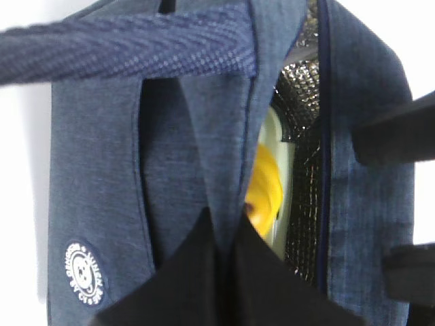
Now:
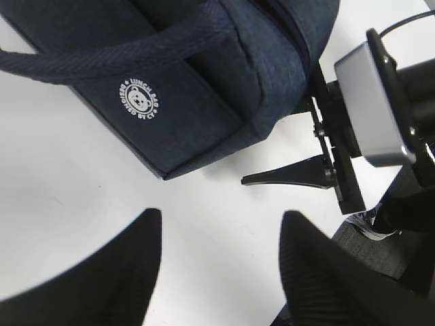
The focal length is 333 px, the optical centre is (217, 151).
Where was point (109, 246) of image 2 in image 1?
on the gripper
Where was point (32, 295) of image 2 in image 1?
on the gripper
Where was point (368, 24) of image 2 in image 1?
out of view
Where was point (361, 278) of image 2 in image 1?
on the gripper
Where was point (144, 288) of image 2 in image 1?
on the gripper
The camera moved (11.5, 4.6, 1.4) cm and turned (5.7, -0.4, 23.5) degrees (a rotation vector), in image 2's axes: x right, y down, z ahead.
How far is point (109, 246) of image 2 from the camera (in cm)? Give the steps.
In image 1: it moves with the camera, so can't triangulate
Depth by eye ≈ 8.7 cm
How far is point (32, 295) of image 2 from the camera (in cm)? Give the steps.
In image 1: it moves with the camera, so can't triangulate
Depth by eye ≈ 6.3 cm
